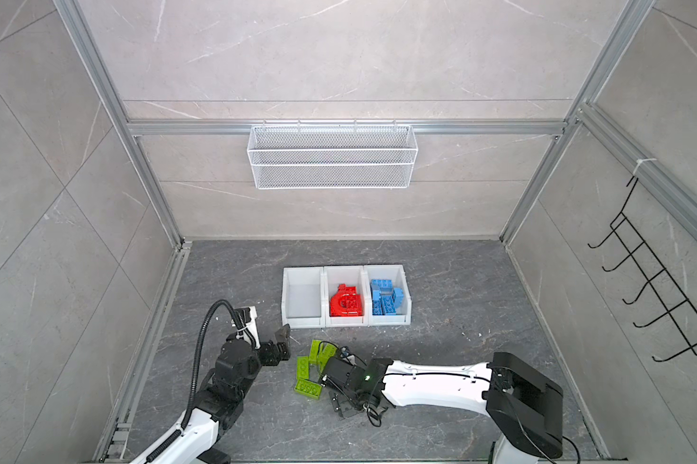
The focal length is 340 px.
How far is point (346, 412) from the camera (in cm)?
75.5
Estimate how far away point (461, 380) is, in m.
0.501
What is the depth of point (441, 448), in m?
0.804
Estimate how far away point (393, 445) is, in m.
0.806
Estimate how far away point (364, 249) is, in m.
1.206
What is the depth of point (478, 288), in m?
1.104
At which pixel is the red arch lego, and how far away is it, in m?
(345, 301), 1.015 m
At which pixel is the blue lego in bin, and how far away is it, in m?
(378, 307), 1.021 m
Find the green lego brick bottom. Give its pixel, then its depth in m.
(307, 387), 0.872 m
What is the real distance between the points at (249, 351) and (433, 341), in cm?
56.6
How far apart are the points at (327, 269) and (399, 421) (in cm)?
45.8
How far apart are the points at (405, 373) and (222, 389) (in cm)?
33.7
